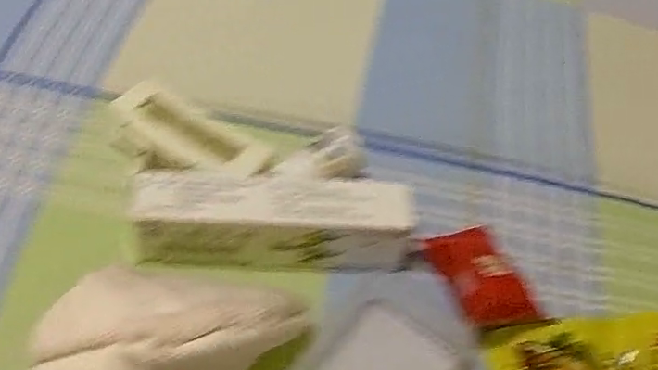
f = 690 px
Input: If this photo were mirrored side-to-side, on which side of centre would the white cloth @ (181, 336) be: left or right?
Output: Right.
Input: Within the frame, could more equal-width items be lined up side by side to the right of the white box @ (186, 214) than to its left?
Output: Yes.
